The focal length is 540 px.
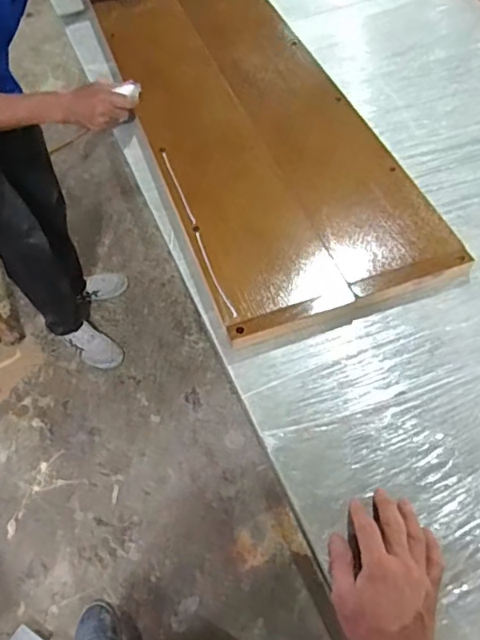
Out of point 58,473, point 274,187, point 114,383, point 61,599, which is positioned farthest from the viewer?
point 114,383

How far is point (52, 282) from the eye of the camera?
4.636 feet

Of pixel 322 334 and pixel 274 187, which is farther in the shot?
pixel 274 187

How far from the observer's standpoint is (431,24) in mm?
1179

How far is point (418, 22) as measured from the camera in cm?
118.8

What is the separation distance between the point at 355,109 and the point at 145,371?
3.208 ft

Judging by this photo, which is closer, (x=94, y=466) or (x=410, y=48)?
(x=410, y=48)

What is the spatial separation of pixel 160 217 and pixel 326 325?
1.084 ft

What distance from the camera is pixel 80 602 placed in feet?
4.19

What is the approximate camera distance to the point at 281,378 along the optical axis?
0.71m

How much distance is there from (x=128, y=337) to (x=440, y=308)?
3.738 feet

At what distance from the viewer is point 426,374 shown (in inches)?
28.17

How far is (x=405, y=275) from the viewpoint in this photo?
78.7cm

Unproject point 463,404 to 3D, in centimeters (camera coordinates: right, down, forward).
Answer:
(27.6, 10.5, 69.0)

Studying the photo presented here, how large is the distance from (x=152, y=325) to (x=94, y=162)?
83.1 cm

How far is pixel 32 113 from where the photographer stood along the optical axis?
0.93 metres

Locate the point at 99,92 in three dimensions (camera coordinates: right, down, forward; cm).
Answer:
(-24.2, -39.2, 93.0)

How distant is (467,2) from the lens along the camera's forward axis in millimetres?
1223

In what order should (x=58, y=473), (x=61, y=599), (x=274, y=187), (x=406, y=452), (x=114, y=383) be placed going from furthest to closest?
(x=114, y=383) > (x=58, y=473) > (x=61, y=599) > (x=274, y=187) > (x=406, y=452)

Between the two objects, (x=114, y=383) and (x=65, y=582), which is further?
(x=114, y=383)

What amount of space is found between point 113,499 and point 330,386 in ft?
3.05

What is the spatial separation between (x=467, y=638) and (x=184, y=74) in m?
0.99

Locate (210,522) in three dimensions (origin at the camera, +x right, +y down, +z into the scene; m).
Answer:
(-0.076, 0.523, 1.391)
